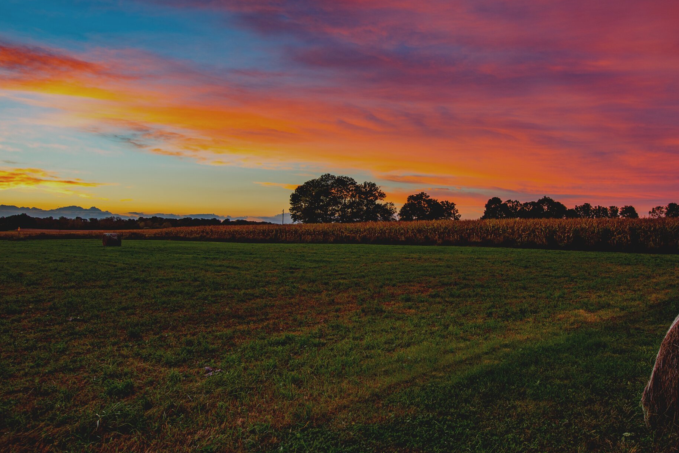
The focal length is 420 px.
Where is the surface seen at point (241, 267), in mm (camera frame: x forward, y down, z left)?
(19112, 1862, 4226)

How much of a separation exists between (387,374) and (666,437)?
12.4 ft

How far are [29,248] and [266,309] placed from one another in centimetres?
2624

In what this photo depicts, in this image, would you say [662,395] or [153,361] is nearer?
[662,395]

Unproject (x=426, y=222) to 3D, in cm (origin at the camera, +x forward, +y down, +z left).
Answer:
(4402, -40, -939)

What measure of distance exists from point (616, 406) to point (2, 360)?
32.3 feet

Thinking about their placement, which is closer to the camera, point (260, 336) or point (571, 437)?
point (571, 437)

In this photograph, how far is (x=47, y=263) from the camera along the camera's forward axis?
67.8ft

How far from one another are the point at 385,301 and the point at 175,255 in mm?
16227

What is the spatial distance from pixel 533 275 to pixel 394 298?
7.15 m

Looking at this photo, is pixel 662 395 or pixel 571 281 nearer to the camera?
pixel 662 395

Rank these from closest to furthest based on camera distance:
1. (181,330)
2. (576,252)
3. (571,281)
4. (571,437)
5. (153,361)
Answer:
(571,437)
(153,361)
(181,330)
(571,281)
(576,252)

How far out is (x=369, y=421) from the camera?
206 inches

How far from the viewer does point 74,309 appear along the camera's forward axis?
11.6m

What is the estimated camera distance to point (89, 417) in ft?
18.7

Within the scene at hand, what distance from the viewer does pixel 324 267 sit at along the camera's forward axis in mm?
19410

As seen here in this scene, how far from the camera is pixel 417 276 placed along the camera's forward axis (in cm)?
1661

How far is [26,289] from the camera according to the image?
1406 cm

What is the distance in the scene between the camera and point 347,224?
50894 mm

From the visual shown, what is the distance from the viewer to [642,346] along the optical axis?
7.45 meters

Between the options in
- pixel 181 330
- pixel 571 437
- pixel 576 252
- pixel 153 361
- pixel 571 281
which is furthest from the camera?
pixel 576 252

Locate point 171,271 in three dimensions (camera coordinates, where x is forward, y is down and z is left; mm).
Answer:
(18153, 1877, 6817)

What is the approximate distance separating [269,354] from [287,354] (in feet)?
1.13
